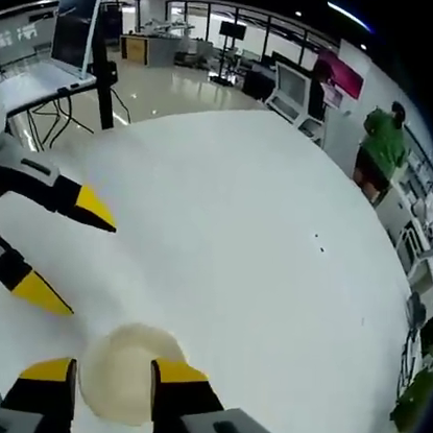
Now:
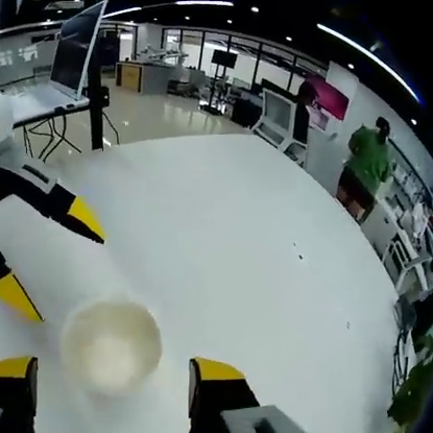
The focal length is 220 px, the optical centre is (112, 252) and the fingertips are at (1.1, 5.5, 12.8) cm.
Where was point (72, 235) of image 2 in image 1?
[82, 225]
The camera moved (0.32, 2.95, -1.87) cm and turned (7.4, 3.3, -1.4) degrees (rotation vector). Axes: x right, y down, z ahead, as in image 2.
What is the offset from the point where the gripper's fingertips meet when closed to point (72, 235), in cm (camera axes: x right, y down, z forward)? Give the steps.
In image 1: (82, 225)
Lens distortion: small
Corrected for the turn = (82, 225) rotated by (-7.4, -3.3, 1.4) degrees = (70, 253)
Shift in y = 253 − 235 = 18 px
Pixels from centre = 253 − 252 = 1 px
Depth = (focal length × move down − pixels from centre × move ahead) / shift = (220 × 2.95 − 1 × (-1.87)) / 18 = (649 − (-1.87)) / 18 = 650.87 / 18 = 36.2 cm
Right of the camera ≈ -6.6 cm
Down from the camera ≈ -3.0 cm
Offset = (right, down, depth) − fingertips = (-6.6, -3.0, 36.2) − (1.1, 5.5, 12.8) = (-7.7, -8.5, 23.4) cm
Between the fingers? no
